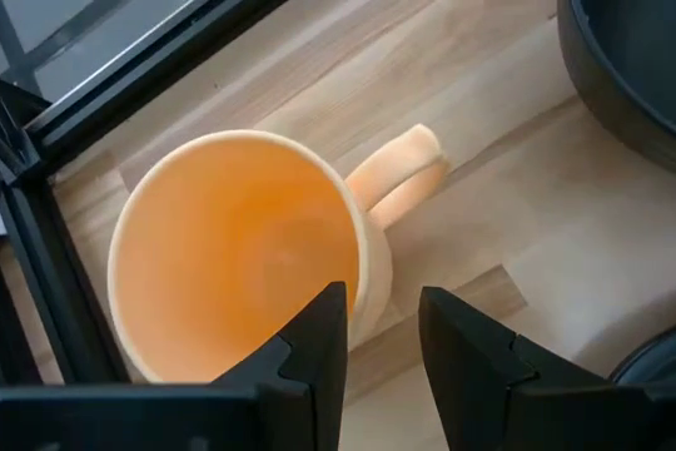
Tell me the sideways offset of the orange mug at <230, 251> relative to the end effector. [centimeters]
Left by 6.0 cm.
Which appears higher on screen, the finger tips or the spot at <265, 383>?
The finger tips.
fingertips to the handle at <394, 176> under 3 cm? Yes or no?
No.
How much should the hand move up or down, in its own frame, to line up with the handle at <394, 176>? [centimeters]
Up by 2.7 cm.
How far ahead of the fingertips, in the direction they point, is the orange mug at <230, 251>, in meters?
0.064 m.
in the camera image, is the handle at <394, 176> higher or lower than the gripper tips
Higher.
